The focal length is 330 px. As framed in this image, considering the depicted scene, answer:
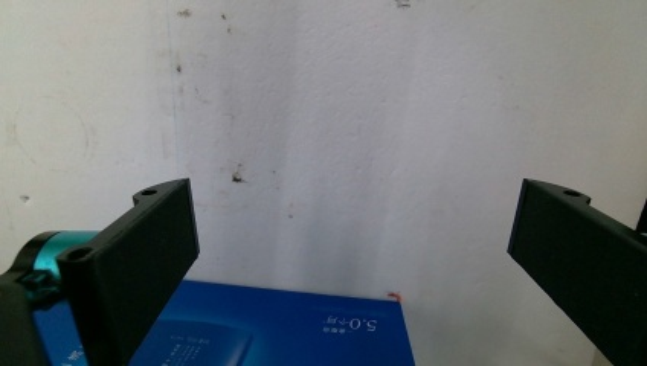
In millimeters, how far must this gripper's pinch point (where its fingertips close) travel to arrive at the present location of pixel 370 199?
101

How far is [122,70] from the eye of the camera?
0.661ft

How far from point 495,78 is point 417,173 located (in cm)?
7.0

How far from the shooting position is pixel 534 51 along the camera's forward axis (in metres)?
0.185

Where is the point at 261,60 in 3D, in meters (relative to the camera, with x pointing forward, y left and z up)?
(0.195, 0.037, 0.072)

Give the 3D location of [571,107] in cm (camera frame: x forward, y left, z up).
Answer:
(19.1, -14.4, 4.4)

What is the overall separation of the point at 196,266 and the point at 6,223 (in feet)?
0.456

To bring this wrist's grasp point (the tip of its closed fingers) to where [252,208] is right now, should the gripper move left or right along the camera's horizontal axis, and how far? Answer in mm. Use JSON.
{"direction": "left", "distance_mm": 56}

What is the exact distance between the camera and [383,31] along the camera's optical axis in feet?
0.613

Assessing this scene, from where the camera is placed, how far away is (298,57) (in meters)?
0.193

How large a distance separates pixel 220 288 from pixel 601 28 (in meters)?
0.279

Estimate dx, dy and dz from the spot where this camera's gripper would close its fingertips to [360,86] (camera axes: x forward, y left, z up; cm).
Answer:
(8.2, -1.2, 6.5)

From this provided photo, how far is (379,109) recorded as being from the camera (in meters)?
0.198

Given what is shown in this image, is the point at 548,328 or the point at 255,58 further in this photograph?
the point at 548,328

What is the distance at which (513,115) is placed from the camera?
19.4 centimetres

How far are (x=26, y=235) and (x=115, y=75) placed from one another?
13.8 cm

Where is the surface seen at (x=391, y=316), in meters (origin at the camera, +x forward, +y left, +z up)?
(0.212, -0.043, -0.086)

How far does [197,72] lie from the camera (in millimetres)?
199

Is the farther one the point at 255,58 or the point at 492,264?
the point at 492,264

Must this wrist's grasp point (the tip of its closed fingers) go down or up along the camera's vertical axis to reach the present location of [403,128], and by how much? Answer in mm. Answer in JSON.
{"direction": "up", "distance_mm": 40}

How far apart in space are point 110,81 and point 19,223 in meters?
0.128

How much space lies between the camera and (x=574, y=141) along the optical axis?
196mm

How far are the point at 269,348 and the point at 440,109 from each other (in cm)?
16.7

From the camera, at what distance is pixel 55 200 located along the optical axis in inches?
8.94
